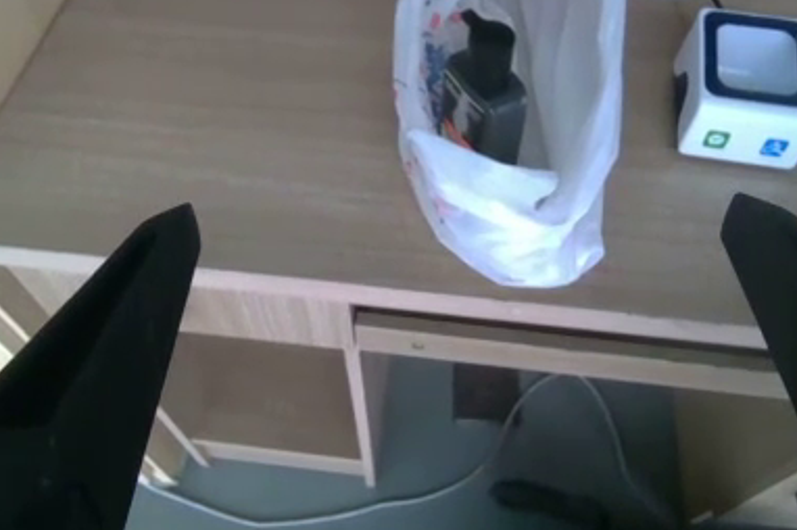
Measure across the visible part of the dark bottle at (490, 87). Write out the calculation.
Actual span ≈ 5.8 cm
Endpoints: (444, 81), (525, 92)
Span in the image = √((525 − 444)² + (92 − 81)²) = 82 px
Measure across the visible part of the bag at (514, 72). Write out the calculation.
Actual span ≈ 16.0 cm
Endpoints: (394, 65), (621, 79)
Span in the image = √((621 − 394)² + (79 − 65)²) = 227 px
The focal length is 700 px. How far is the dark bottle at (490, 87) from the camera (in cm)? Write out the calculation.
Depth = focal length × actual span ÷ span in the image = 700 × 5.8 ÷ 82 = 49.5 cm
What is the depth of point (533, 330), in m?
0.59
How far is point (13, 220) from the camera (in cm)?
53.6
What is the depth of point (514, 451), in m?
1.15
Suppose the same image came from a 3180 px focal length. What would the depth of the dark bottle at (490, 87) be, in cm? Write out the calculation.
Depth = focal length × actual span ÷ span in the image = 3180 × 5.8 ÷ 82 = 224.9 cm
